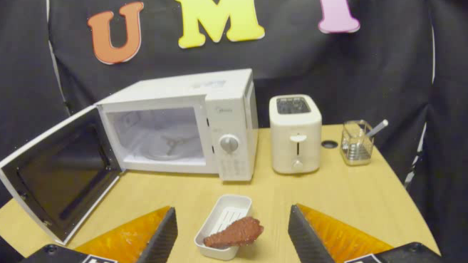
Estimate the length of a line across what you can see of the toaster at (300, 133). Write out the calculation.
Physical size: about 11.9 cm
Edge pixels: (271, 135), (320, 132)
Apparent size = sqrt((320 - 271)^2 + (135 - 132)^2) = 49 px
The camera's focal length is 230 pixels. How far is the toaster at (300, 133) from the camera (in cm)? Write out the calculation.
Distance from the camera = focal length * physical size / apparent size = 230 * 11.9 / 49 = 55.9 cm
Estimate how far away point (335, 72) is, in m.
0.834
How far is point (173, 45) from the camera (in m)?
0.926
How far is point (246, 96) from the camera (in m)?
0.528
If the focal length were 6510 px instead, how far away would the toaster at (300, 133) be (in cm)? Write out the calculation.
Distance from the camera = focal length * physical size / apparent size = 6510 * 11.9 / 49 = 1581.0 cm
